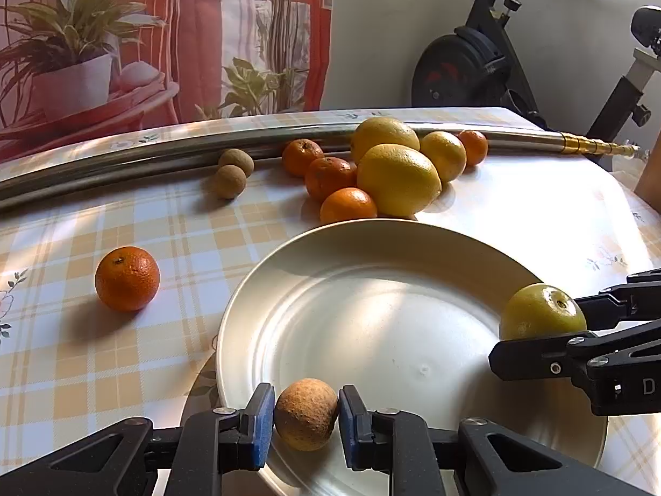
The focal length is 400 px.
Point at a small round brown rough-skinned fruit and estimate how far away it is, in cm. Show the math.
Position in the image: (305, 414)
Edge pixels: (298, 450), (312, 378)
Size in the image = √((312 - 298)² + (450 - 378)²) = 73 px
Real size ≈ 2.7 cm
Depth = focal length × real size / size in the image = 400 × 2.7 / 73 = 14.8 cm
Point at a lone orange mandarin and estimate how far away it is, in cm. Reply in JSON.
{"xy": [127, 278], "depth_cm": 19.7}
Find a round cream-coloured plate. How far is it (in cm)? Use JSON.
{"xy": [364, 268], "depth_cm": 23.9}
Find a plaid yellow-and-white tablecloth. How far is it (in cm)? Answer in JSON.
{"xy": [43, 364], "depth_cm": 18.2}
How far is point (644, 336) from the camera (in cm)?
9.9
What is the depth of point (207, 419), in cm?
9.9
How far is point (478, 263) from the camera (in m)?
0.233
